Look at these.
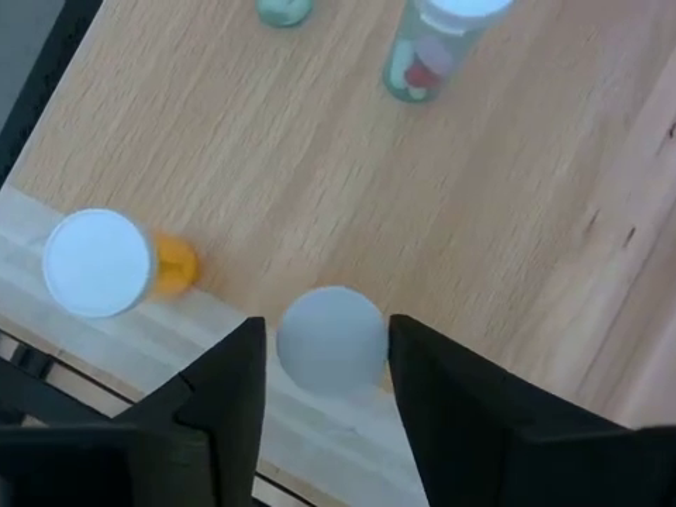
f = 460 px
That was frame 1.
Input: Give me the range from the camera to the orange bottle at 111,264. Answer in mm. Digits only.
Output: 106
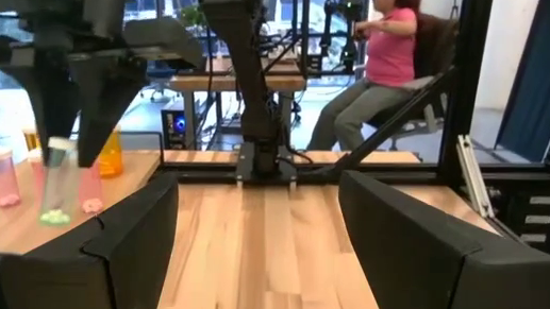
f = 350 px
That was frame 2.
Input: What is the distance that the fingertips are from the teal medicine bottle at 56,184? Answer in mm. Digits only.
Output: 198
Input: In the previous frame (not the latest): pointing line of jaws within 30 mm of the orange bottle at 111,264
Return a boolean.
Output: False
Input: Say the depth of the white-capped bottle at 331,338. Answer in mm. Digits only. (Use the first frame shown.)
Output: 101
